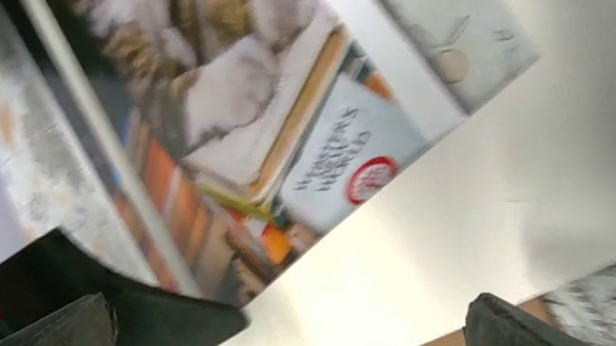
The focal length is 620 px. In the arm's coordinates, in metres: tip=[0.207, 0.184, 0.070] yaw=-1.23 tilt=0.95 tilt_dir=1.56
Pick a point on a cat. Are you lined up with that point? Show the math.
Cat: pixel (194, 27)
Spot straight below the gripper: (465, 218)
Error right in the image ≈ -0.146 m
Error up in the image ≈ 0.025 m
Image right, in the arm's axes = (cos(yaw), sin(yaw)) = (cos(-1.23), sin(-1.23)) = (0.334, -0.942)
Image up, in the arm's axes = (-sin(yaw), cos(yaw)) = (0.942, 0.334)
Move = error right × image right + error up × image up = -0.146 × (0.334, -0.942) + 0.025 × (0.942, 0.334) = (-0.025, 0.146) m
Goal = tip + move = (0.207, 0.184) + (-0.025, 0.146) = (0.182, 0.330) m
Length of the move = √((-0.025)² + 0.146²) = 0.148 m
Lined up (within 0.02 m)? 0.148 ≥ 0.02, so no
